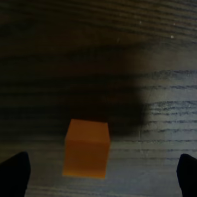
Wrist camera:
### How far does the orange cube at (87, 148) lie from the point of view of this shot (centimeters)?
9.8

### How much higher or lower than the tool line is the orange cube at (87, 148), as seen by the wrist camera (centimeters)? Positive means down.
-0.6

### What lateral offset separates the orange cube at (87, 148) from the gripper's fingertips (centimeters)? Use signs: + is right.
-0.8

